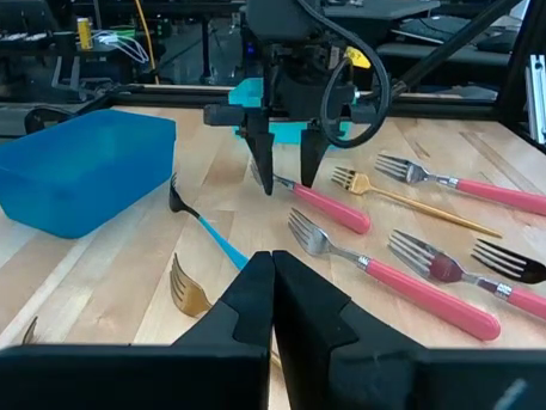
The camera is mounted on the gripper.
Reading the camera's view from left to right, is the gripper reached before the gold fork @ (x=188, y=294)?
=> No.
With sorted(objs, key=lambda o: o.x), would the gold fork @ (x=188, y=294) appear before or after a detection at the image's centre column?
=> Before.
With x counting up from the image's left edge, would assigning the teal handle @ (x=235, y=255)'s x to the red-handled fork @ (x=403, y=170) by mistake give an x that is too small or too large?
=> Too small.
After mirroring the image left-to-right, would the red-handled fork @ (x=403, y=170) sit to the right or left of the teal handle @ (x=235, y=255)?
=> Left.
